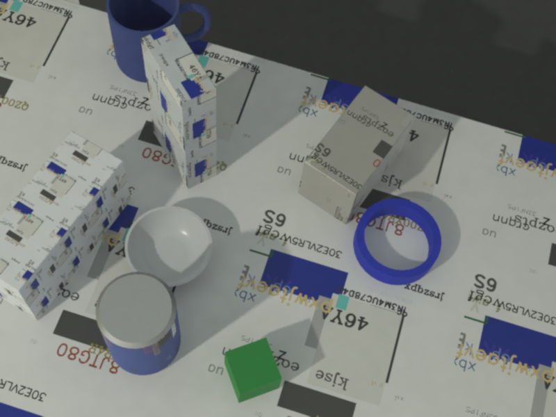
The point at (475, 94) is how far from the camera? Around 1508 mm.
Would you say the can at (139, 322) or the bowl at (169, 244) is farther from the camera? The bowl, it's more distant.
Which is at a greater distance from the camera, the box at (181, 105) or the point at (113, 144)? That's the point at (113, 144).
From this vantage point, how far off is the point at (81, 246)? About 874 mm.
